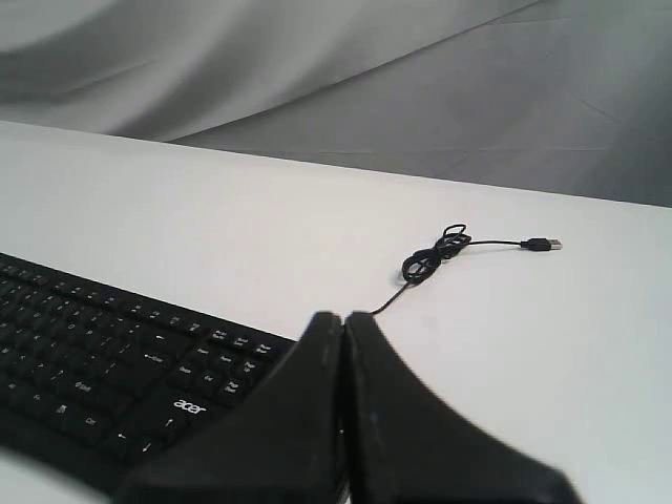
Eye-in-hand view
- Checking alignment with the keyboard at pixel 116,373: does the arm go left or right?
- Hmm, left.
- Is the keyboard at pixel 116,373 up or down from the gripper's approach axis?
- Shift down.
